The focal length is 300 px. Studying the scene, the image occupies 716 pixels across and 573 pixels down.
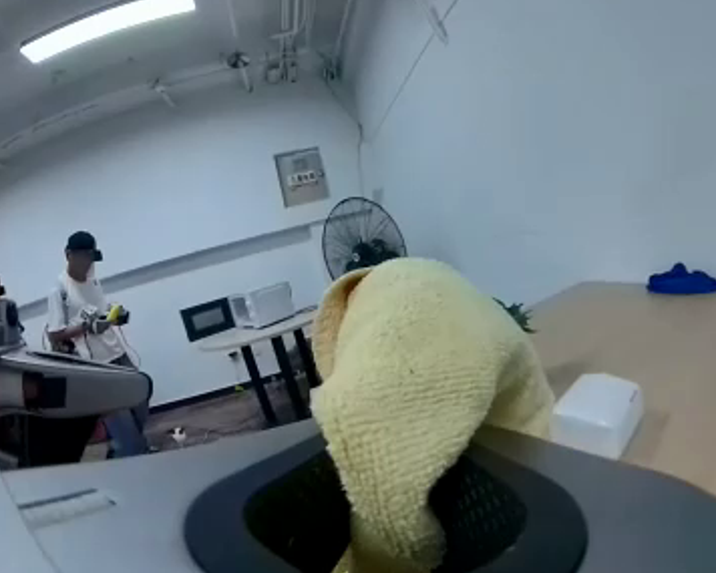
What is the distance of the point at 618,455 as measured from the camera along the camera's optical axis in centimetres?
24.0

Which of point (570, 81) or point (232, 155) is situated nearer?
point (570, 81)

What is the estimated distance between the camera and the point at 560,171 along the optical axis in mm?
913

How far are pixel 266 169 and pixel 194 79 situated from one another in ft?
3.888

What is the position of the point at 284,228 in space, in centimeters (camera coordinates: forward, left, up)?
(303.2, 74.8, 58.3)

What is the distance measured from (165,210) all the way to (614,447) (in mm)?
3488

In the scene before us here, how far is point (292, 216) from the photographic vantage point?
9.978ft

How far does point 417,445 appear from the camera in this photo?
7.0cm

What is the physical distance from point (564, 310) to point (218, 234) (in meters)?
2.980

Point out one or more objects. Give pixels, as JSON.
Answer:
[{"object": "cloth", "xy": [415, 364]}]

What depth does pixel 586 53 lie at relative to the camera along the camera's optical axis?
62.3 centimetres

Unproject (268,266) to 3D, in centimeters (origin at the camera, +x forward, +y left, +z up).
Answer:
(303.4, 90.1, 19.7)

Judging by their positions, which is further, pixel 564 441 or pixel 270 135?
pixel 270 135

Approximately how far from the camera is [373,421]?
0.070 m

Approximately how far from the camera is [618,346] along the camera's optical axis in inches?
18.24

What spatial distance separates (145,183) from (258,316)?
6.854 ft

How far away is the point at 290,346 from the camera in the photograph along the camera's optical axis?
2.615 metres

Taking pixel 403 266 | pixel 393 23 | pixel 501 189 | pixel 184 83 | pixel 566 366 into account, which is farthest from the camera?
pixel 184 83
